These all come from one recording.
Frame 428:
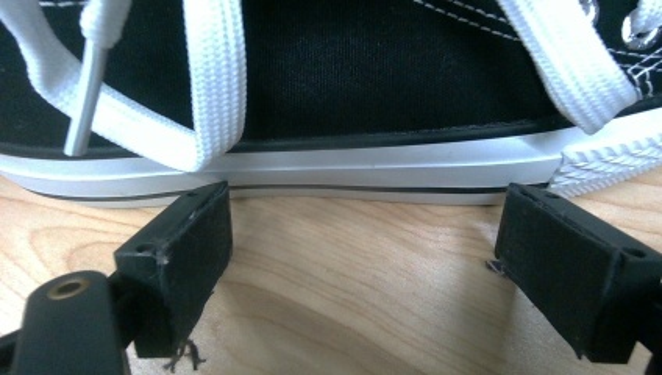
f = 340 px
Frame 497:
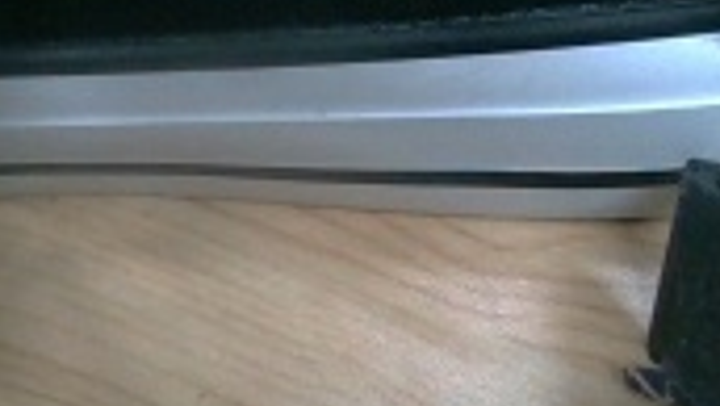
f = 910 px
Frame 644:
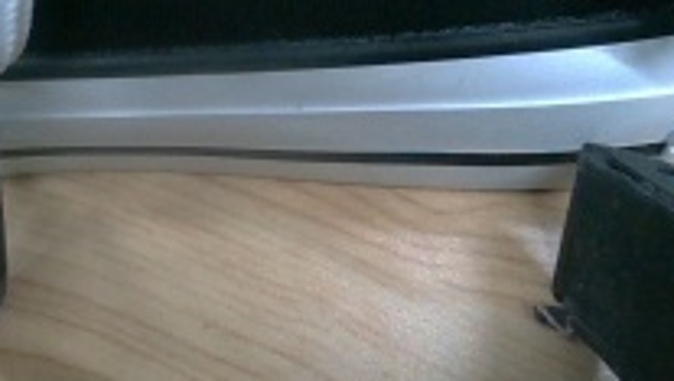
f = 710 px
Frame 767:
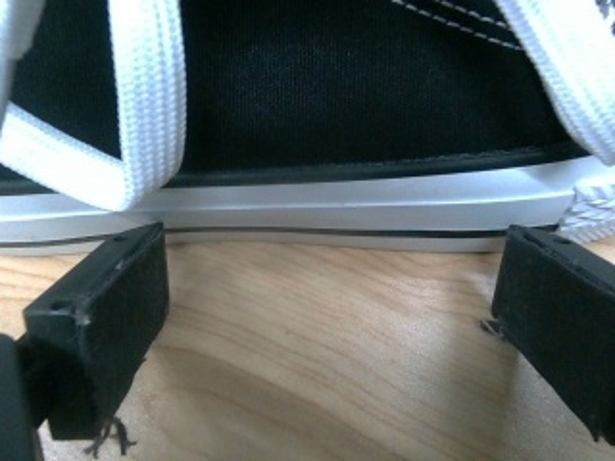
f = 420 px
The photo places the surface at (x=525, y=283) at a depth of 0.08 meters.
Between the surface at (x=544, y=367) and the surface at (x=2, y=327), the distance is 0.12 meters.
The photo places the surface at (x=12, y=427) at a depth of 0.04 meters.
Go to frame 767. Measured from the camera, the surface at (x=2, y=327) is 0.10 meters away.
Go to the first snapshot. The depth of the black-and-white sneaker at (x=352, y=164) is 0.09 meters.
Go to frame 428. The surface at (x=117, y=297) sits 0.06 meters from the camera.
